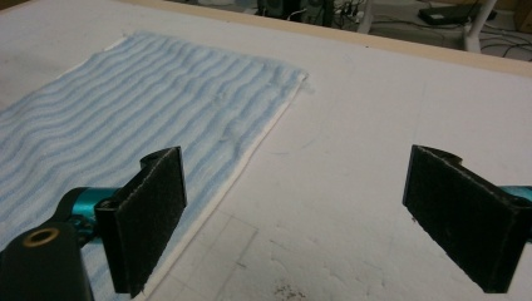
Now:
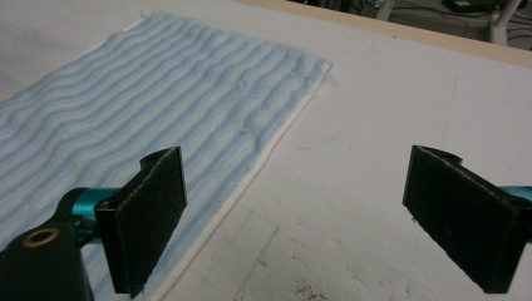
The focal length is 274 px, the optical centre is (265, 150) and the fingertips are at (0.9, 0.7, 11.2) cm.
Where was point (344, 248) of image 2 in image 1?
[321, 247]
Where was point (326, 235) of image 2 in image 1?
[304, 235]
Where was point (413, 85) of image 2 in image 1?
[386, 91]
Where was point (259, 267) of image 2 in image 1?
[238, 270]
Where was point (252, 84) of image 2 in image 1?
[231, 95]
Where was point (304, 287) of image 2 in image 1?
[283, 287]
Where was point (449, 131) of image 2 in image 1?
[420, 131]
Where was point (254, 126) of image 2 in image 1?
[233, 134]
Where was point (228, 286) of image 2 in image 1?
[208, 290]
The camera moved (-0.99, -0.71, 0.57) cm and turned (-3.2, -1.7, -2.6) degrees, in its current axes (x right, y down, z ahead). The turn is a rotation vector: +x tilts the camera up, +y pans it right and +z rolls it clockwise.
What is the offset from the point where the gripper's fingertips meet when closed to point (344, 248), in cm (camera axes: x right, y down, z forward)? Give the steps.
Same point in image 1: (321, 247)
Lens distortion: small
Corrected for the turn = (321, 247) rotated by (3.2, 1.7, 2.6) degrees = (324, 233)
Shift in x = 324 - 344 = -20 px
Pixels from centre = 324 - 265 = 59 px
Depth = (focal length * move right - pixels from centre * move ahead) / shift = (274 * (-0.99) - 59 * 0.57) / (-20) = (-271.26 - 33.63) / (-20) = -304.89 / (-20) = 15.2 cm
Right of the camera = (x - centre x) * depth / focal length = (344 - 265) * 15.2 / 274 = 4.4 cm
Down from the camera = (y - centre y) * depth / focal length = (248 - 150) * 15.2 / 274 = 5.4 cm
From the fingertips = (right, down, depth) - fingertips = (4.4, 5.4, 15.2) - (0.9, 0.7, 11.2) = (3.5, 4.7, 4.0) cm
Between the fingers? no
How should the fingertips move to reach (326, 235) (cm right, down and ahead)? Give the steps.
Same point in image 1: (304, 235)
Lens distortion: small
Corrected for the turn = (304, 235) rotated by (3.2, 1.7, 2.6) degrees = (308, 221)
Shift in x = 308 - 326 = -18 px
Pixels from centre = 308 - 265 = 43 px
Depth = (focal length * move right - pixels from centre * move ahead) / shift = (274 * (-0.99) - 43 * 0.57) / (-18) = (-271.26 - 24.51) / (-18) = -295.77 / (-18) = 16.4 cm
Right of the camera = (x - centre x) * depth / focal length = (326 - 265) * 16.4 / 274 = 3.7 cm
Down from the camera = (y - centre y) * depth / focal length = (235 - 150) * 16.4 / 274 = 5.1 cm
From the fingertips = (right, down, depth) - fingertips = (3.7, 5.1, 16.4) - (0.9, 0.7, 11.2) = (2.8, 4.4, 5.2) cm
Between the fingers? no
